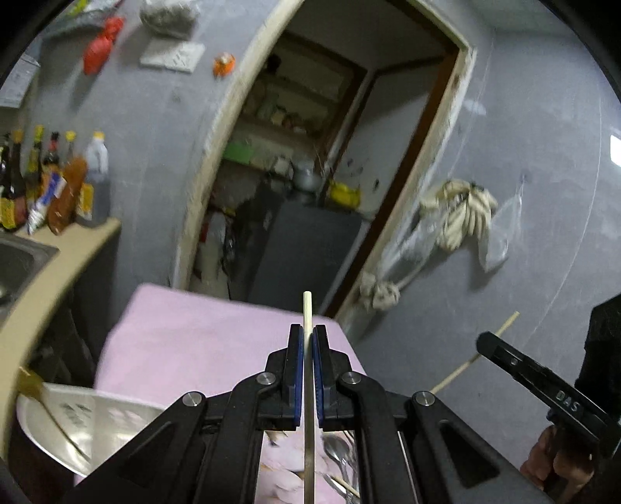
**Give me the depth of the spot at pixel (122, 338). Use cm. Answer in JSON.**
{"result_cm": 27.8}

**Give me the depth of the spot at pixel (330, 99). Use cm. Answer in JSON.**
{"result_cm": 162.7}

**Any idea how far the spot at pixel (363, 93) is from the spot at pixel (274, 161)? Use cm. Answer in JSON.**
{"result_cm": 96.1}

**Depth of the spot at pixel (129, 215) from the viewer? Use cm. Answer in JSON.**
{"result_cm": 55.3}

